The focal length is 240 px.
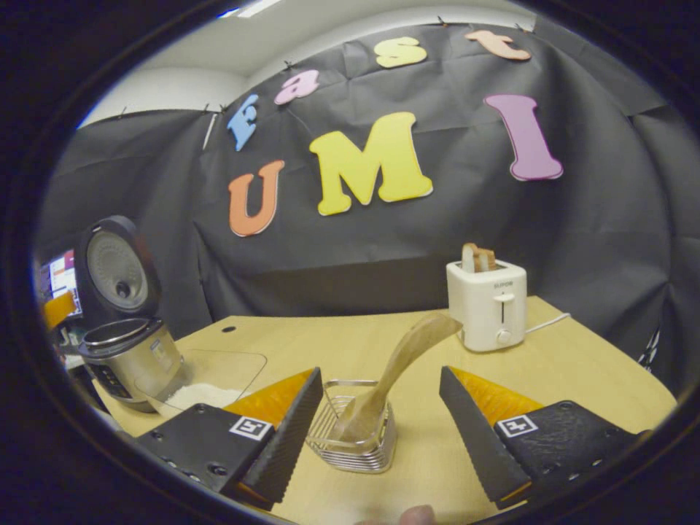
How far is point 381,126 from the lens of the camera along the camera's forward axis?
609 millimetres

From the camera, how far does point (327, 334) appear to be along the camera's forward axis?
24.24 inches

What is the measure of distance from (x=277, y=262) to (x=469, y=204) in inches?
25.66

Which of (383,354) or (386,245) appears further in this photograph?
(386,245)

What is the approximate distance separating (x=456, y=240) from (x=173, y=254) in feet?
4.109

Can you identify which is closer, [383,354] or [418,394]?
[418,394]

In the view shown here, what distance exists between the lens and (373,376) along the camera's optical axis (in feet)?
1.222

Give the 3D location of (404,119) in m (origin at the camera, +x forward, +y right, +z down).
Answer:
(0.572, 0.140, -0.477)

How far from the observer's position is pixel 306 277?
2.595 feet

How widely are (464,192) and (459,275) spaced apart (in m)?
0.264

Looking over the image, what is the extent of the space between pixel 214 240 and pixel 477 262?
1.070m

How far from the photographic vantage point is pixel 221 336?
69.8 cm

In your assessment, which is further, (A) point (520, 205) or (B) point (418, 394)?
(A) point (520, 205)

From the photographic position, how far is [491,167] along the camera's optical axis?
0.480m

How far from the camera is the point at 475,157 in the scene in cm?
49.3

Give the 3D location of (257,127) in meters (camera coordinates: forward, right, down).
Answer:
(0.908, -0.460, -0.737)

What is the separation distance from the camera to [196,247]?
1.076 meters

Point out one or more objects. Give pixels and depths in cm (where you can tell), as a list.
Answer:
- wooden spoon [394, 372]
- chopstick holder [354, 437]
- toaster [488, 302]: 35.9 cm
